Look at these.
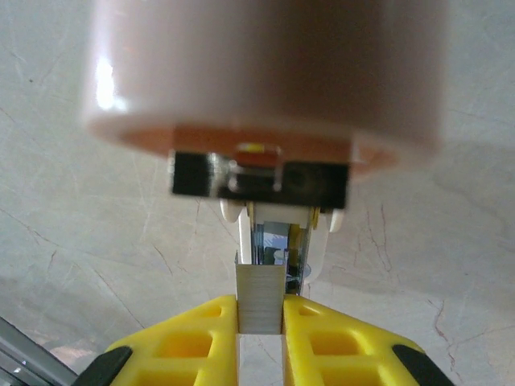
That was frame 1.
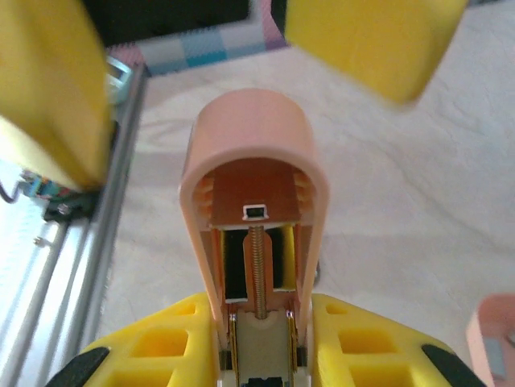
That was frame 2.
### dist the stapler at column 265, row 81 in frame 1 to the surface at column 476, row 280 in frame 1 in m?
0.105 metres

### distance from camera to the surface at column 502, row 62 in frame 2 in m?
0.474 metres

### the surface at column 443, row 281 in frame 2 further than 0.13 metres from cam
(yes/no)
Yes

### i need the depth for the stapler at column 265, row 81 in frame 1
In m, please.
0.054 metres

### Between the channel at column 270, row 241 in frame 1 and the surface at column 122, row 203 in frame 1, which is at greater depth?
The surface at column 122, row 203 in frame 1

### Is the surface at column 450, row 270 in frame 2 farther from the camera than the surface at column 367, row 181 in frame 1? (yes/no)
Yes

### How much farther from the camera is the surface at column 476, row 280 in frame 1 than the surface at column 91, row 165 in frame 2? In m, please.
0.061 metres

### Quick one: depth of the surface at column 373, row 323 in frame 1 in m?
0.133 metres

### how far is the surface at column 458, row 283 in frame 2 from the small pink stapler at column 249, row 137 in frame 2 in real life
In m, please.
0.308 metres

